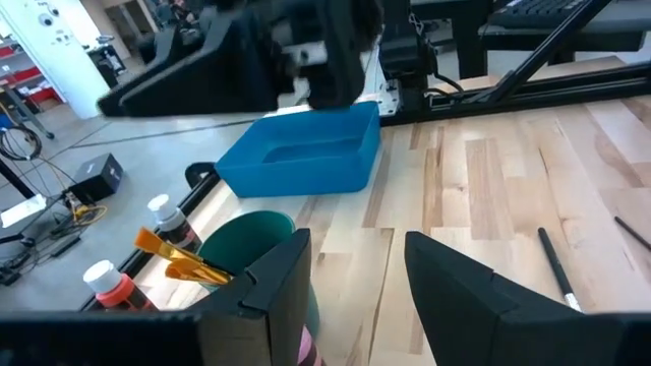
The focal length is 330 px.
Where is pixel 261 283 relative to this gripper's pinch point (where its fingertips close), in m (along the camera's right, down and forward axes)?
(-0.024, 0.001, -0.041)

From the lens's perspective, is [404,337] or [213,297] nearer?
[213,297]

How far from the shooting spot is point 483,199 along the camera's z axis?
0.404 metres

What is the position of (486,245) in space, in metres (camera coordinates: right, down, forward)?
(0.168, 0.063, 0.347)

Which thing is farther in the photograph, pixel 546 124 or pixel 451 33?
pixel 451 33

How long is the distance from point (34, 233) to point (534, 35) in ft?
11.263

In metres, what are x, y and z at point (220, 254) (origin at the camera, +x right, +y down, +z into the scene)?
(-0.095, 0.060, 0.289)

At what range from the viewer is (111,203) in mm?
2688

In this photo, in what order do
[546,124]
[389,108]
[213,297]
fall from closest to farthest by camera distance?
[213,297] < [546,124] < [389,108]

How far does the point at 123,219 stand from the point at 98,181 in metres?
0.620

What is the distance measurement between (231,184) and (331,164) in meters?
0.188

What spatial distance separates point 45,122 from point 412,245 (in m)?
6.806

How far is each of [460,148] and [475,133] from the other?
49 mm

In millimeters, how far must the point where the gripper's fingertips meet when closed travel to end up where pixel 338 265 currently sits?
282

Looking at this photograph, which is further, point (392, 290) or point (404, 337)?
point (392, 290)

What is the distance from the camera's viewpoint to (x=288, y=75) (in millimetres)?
193

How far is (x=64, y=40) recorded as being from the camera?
4.617 m

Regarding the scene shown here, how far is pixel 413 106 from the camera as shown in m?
0.607

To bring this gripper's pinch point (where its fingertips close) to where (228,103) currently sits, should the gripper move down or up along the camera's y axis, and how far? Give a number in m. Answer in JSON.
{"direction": "up", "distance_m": 0.067}

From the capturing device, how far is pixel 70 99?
16.171ft

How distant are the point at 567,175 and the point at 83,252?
8.793 ft

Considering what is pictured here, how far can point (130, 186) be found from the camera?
286.9cm

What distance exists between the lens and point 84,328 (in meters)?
0.035

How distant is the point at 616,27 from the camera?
22.87 inches

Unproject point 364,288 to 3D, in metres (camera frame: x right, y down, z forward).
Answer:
(0.038, 0.108, 0.347)

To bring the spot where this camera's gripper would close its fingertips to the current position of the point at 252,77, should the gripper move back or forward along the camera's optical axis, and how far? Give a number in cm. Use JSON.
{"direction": "forward", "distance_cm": 8.0}

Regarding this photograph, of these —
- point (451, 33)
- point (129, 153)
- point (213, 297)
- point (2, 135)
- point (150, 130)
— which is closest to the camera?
point (213, 297)
